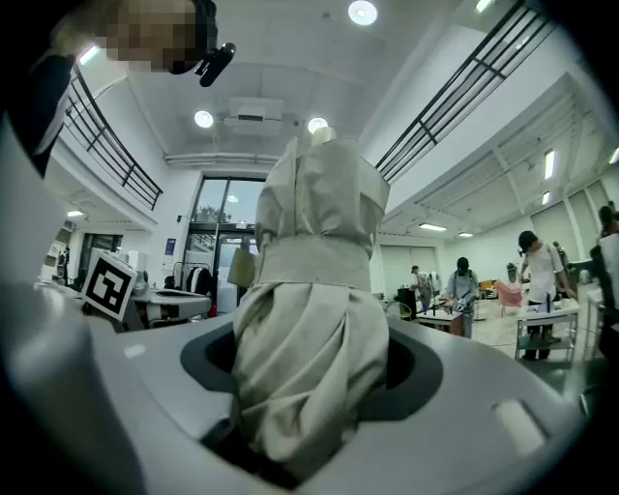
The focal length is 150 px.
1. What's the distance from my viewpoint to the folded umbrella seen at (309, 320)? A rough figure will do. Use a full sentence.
Measured from the camera, the folded umbrella seen at (309, 320) is 0.07 m away.
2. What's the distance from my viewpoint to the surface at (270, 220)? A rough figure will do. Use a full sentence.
Measured from the camera, the surface at (270, 220) is 0.09 m away.
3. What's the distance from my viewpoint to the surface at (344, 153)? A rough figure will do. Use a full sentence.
Measured from the camera, the surface at (344, 153) is 0.09 m away.
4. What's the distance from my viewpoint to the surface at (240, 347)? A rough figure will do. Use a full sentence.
Measured from the camera, the surface at (240, 347) is 0.07 m away.
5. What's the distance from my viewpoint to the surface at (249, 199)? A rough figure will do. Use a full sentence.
Measured from the camera, the surface at (249, 199) is 4.03 m away.
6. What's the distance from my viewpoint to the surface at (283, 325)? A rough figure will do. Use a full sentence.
Measured from the camera, the surface at (283, 325) is 0.07 m away.
